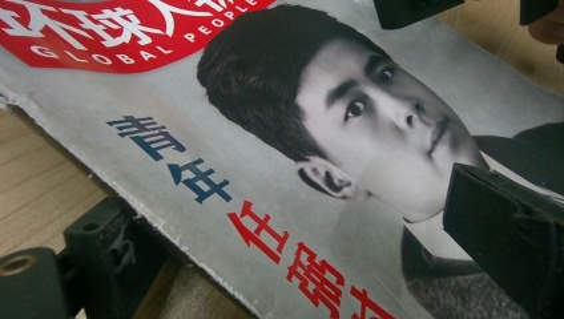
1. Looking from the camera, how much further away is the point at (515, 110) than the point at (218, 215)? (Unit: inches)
3.4 in
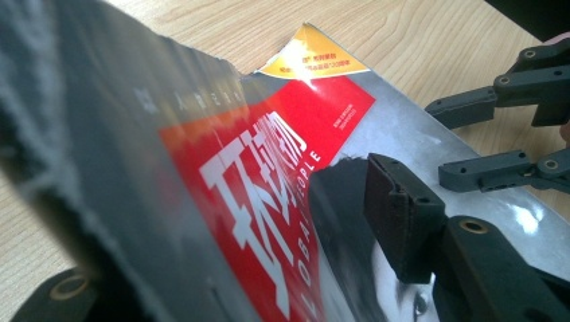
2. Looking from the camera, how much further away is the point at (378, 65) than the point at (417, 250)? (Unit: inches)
5.4 in
